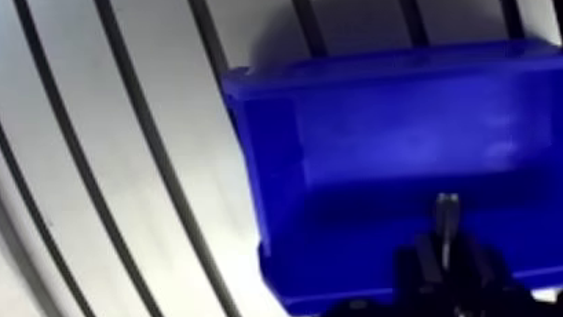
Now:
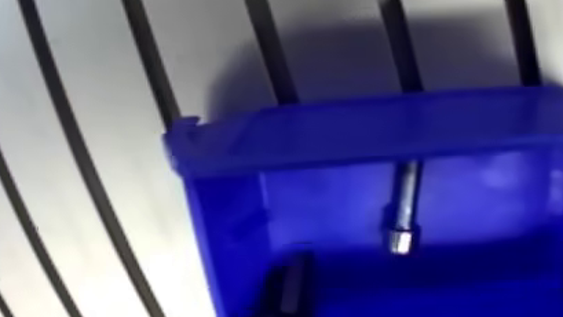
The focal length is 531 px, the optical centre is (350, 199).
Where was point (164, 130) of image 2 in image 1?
[216, 85]
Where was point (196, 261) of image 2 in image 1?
[239, 196]
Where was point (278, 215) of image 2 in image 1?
[311, 152]
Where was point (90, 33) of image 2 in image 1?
[151, 2]
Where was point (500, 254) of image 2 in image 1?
[498, 184]
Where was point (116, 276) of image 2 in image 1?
[166, 214]
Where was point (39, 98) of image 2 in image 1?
[103, 58]
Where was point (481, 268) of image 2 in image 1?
[483, 196]
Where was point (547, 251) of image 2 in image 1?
[538, 181]
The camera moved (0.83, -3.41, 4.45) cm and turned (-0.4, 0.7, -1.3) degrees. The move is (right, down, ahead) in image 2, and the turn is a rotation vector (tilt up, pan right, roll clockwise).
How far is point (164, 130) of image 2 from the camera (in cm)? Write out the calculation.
Same point in image 1: (216, 85)
Lens distortion: too large to triangulate
Depth ≈ 21.7 cm
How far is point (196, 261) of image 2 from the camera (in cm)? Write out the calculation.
Same point in image 1: (239, 196)
Lens distortion: too large to triangulate
Depth ≈ 24.2 cm
